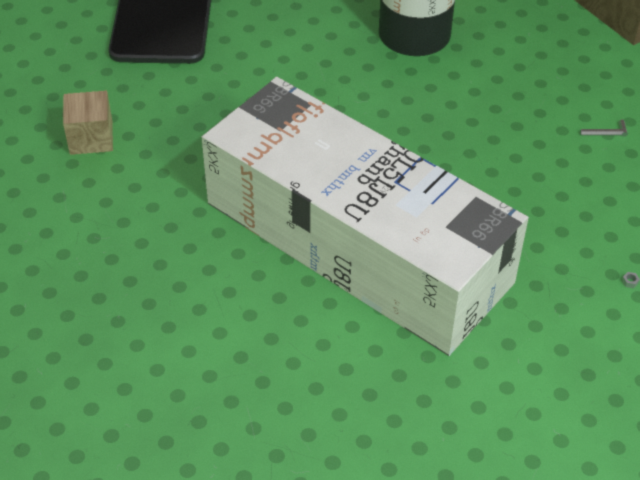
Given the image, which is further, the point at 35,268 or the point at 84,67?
the point at 84,67

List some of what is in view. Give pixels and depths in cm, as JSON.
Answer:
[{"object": "hex key", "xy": [607, 131], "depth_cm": 90.7}]

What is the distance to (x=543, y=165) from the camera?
88.9cm

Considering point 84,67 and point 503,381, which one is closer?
point 503,381

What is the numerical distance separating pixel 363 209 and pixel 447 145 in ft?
0.53

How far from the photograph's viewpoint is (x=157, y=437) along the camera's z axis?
0.74 metres

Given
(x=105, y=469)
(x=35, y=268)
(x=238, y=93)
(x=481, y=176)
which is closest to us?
(x=105, y=469)

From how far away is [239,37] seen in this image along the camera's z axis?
0.98 metres

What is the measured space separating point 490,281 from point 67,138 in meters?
0.33

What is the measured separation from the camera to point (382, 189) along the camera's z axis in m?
0.78

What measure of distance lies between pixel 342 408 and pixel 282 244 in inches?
5.29

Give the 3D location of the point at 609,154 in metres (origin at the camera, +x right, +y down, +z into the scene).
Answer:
(0.217, -0.064, 0.897)

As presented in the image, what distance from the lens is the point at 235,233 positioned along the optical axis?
2.770ft

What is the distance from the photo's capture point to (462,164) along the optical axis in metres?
0.89

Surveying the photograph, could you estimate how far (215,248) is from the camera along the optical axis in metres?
0.83

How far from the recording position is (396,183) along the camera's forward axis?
781mm

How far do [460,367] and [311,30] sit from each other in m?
0.35

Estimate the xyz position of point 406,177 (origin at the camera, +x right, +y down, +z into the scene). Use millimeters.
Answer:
(57, -41, 785)
